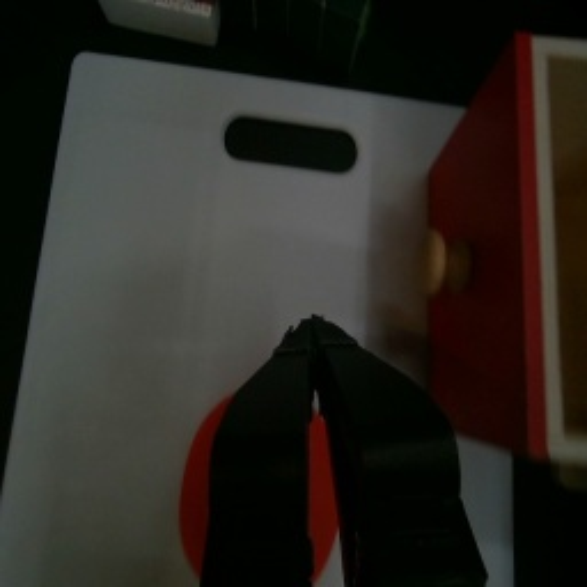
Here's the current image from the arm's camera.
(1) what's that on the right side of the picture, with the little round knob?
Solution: a red wooden drawer or box
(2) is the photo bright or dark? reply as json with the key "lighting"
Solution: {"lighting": "dark"}
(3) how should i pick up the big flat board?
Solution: clear off whatever's resting on it, then lift it by the slot cut near its top edge.
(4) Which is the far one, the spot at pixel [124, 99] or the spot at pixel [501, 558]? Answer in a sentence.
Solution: Between the spot at pixel [124, 99] and the spot at pixel [501, 558], the one lying at greater depth is the spot at pixel [124, 99].
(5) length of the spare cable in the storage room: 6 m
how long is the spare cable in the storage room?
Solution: 6 m
